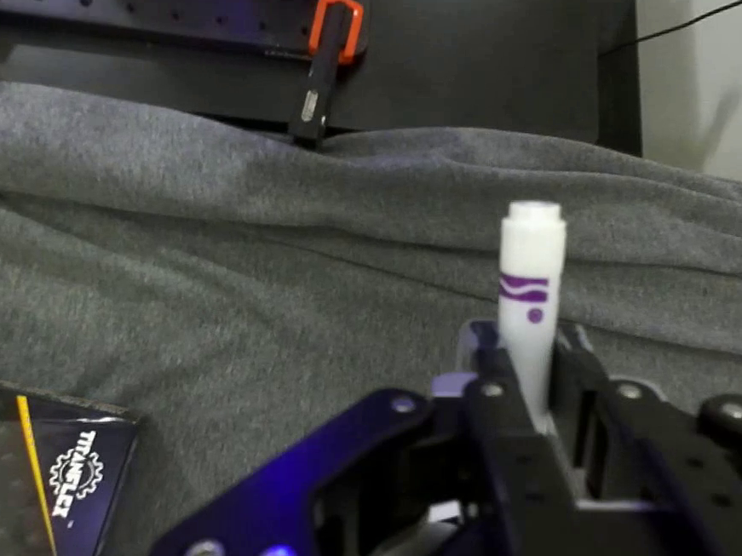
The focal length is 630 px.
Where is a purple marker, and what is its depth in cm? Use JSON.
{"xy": [532, 228], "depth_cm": 15.0}
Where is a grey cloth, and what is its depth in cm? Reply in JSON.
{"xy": [134, 258], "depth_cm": 34.9}
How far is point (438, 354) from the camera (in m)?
0.367
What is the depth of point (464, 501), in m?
0.123
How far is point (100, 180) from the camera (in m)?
0.328
